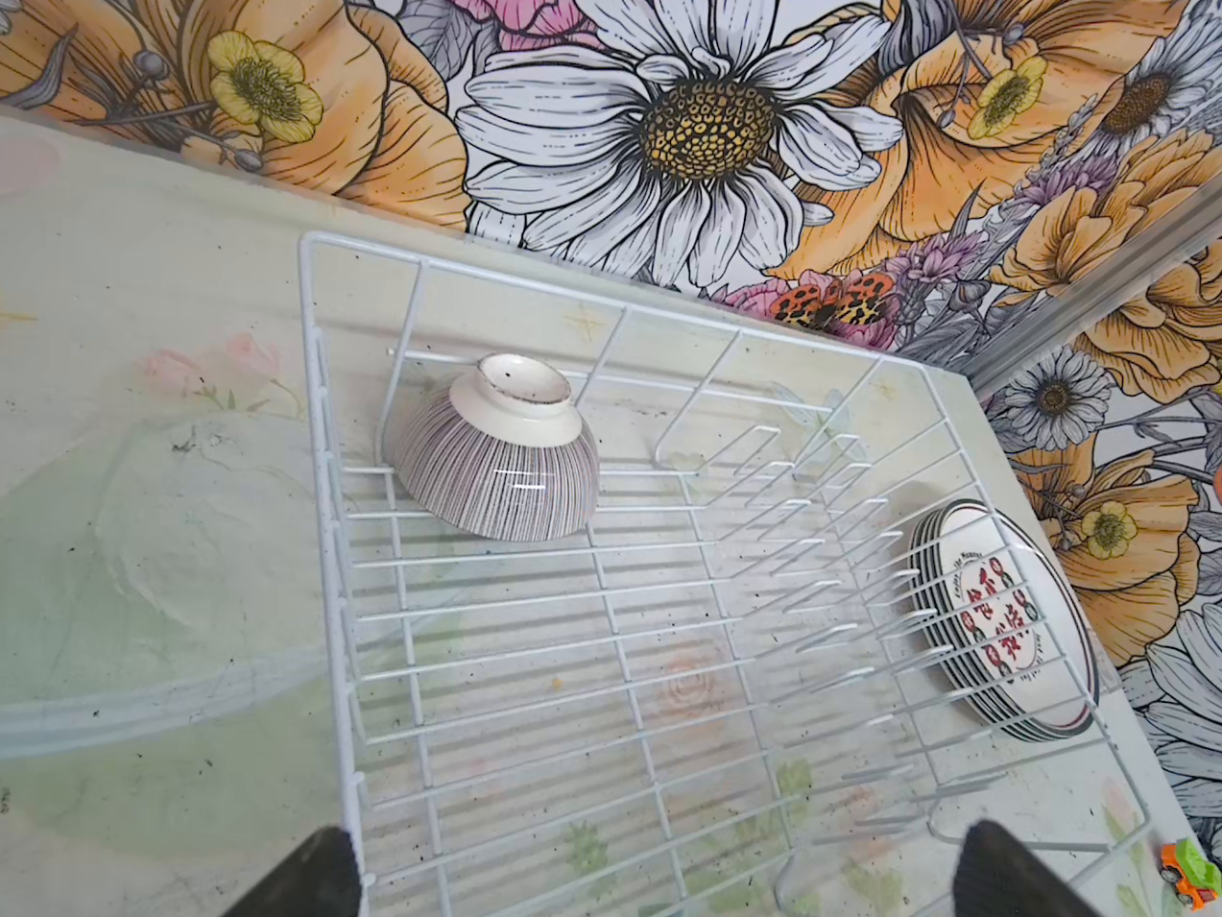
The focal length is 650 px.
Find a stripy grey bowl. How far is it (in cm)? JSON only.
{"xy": [495, 460], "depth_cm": 31.4}
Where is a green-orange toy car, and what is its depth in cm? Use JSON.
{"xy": [1186, 868], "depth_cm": 56.4}
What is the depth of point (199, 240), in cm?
36.4
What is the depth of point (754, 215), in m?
0.565
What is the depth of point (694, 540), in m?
0.460
